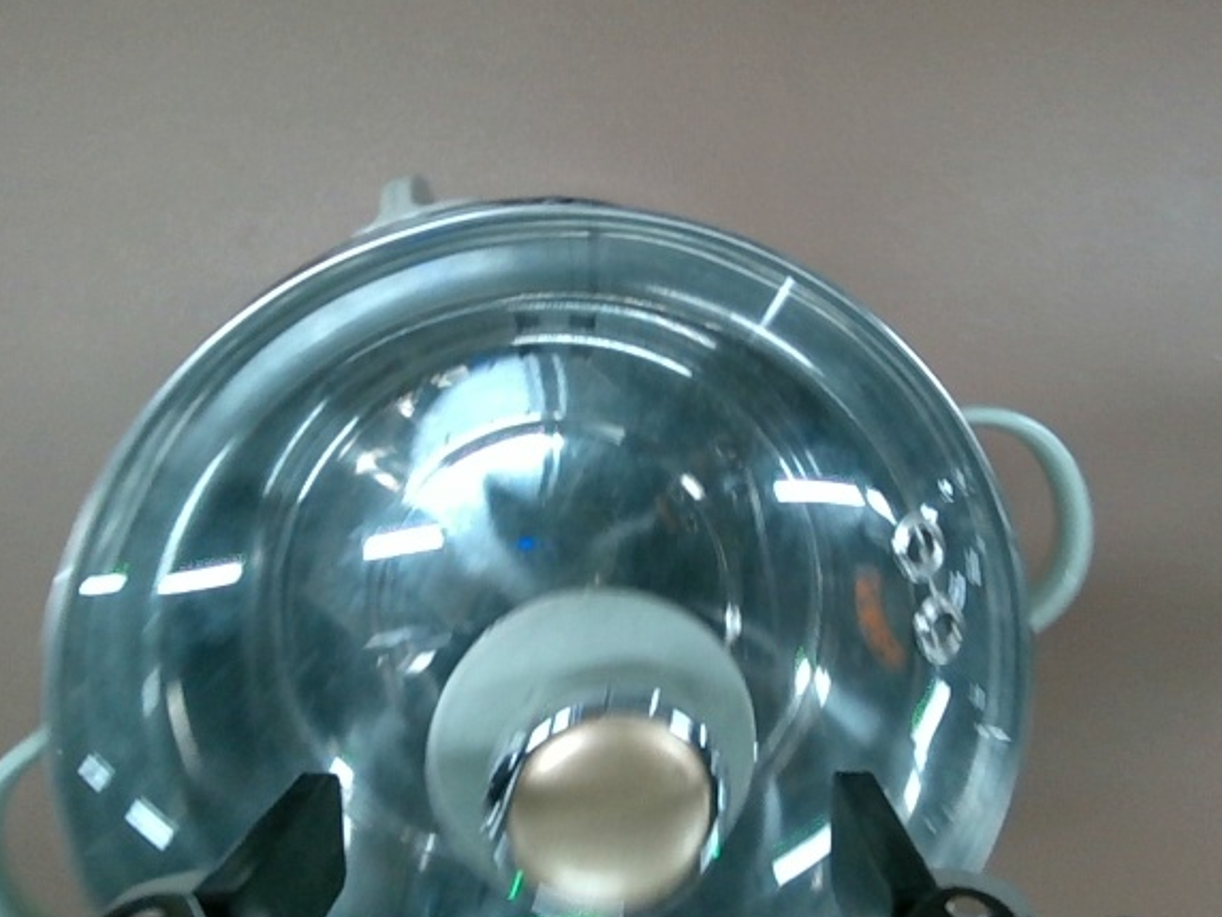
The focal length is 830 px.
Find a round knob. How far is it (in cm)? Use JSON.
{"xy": [605, 813], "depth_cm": 15.5}
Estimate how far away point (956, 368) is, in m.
0.354
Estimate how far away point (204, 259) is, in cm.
30.8
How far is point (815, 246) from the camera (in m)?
0.341
